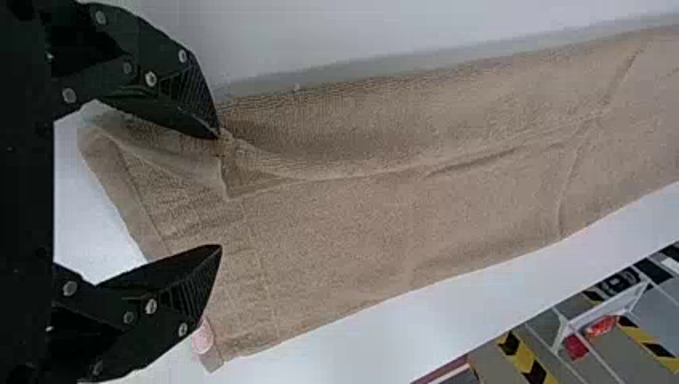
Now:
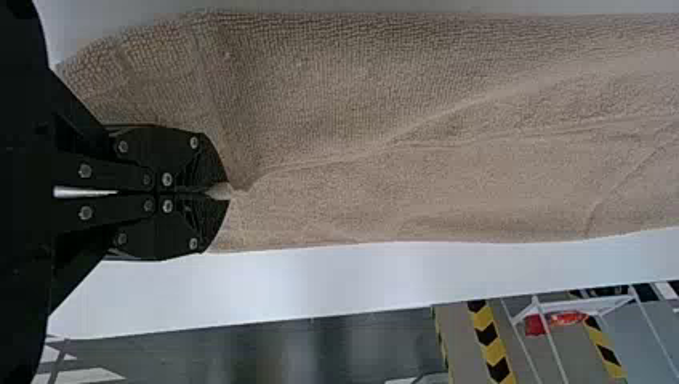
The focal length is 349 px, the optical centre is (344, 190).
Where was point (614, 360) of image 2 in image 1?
[666, 353]
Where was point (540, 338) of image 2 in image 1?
[586, 357]
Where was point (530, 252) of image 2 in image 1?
[523, 268]
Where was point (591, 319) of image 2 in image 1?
[623, 318]
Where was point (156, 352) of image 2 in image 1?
out of view
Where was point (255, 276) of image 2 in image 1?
[291, 381]
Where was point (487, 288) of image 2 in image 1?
[504, 316]
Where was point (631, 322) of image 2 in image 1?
[661, 307]
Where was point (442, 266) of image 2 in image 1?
[455, 309]
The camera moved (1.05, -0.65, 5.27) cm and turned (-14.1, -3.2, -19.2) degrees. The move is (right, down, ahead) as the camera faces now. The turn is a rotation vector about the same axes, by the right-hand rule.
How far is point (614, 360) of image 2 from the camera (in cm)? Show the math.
Same point in image 1: (666, 353)
Lens distortion: small
With the camera's turn undone = (666, 353) rotated by (14.1, 3.2, 19.2) degrees = (610, 354)
Parallax in y = 354 - 360 = -6 px, too small to triangulate
Depth by eye ≈ 191.0 cm
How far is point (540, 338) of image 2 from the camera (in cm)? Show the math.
Same point in image 1: (586, 357)
Lens distortion: small
With the camera's turn undone = (586, 357) rotated by (14.1, 3.2, 19.2) degrees = (537, 332)
Parallax in y = 332 - 338 = -6 px, too small to triangulate
Depth by eye ≈ 195.3 cm
